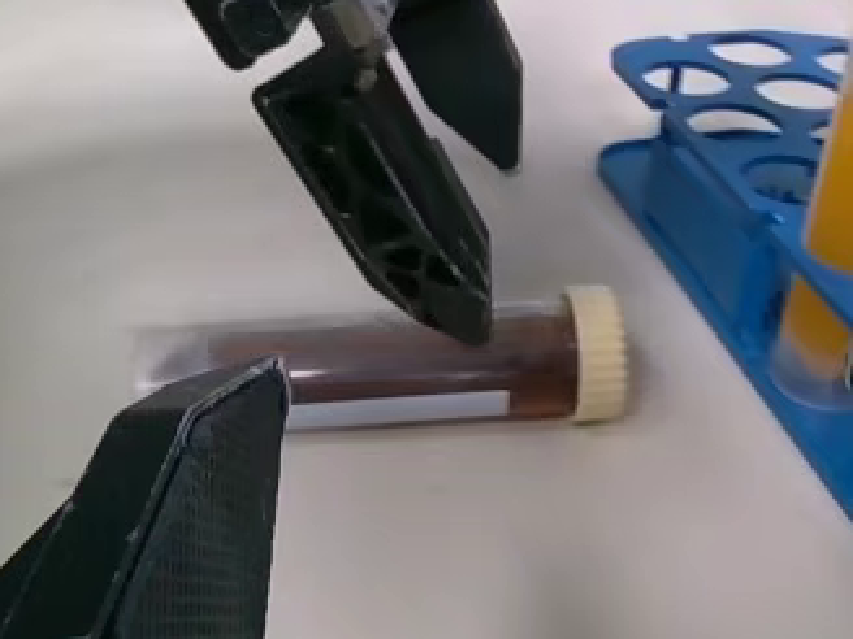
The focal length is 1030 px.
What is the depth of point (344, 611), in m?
0.207
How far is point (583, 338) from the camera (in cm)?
23.9
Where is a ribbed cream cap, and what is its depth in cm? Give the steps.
Position in the image: (599, 328)
Edges: (594, 288), (602, 420)
Apparent span = √((602 − 594)² + (420 − 288)²) = 132 px
Real span ≈ 3.2 cm
Distance from the camera = focal length × real span / apparent span = 1030 × 3.2 / 132 = 25.0 cm
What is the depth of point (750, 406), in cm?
26.6
